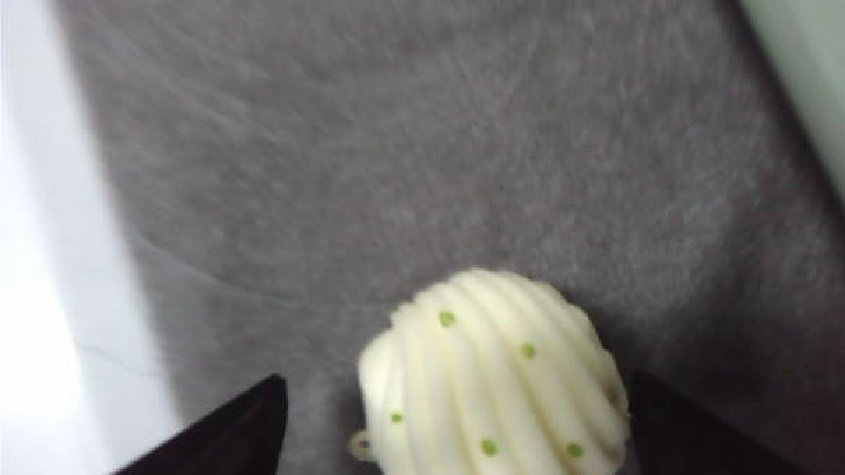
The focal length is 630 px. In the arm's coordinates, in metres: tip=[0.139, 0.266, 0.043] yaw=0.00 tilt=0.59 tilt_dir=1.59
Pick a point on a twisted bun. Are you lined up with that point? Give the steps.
Twisted bun: pixel (489, 435)
Spot straight below the gripper: (463, 395)
Error right in the image ≈ 0.005 m
Error up in the image ≈ -0.007 m
Image right, in the arm's axes = (cos(yaw), sin(yaw)) = (cos(0.00), sin(0.00)) = (1.000, 0.000)
Image up, in the arm's axes = (-sin(yaw), cos(yaw)) = (0.000, 1.000)
Move = error right × image right + error up × image up = 0.005 × (1.000, 0.000) + (-0.007) × (0.000, 1.000) = (0.005, -0.007) m
New position = tip + move = (0.139, 0.266) + (0.005, -0.007) = (0.144, 0.259) m
Length of the move = √(0.005² + (-0.007)²) = 0.009 m
Lined up (within 0.02 m)? 0.009 < 0.02, so yes
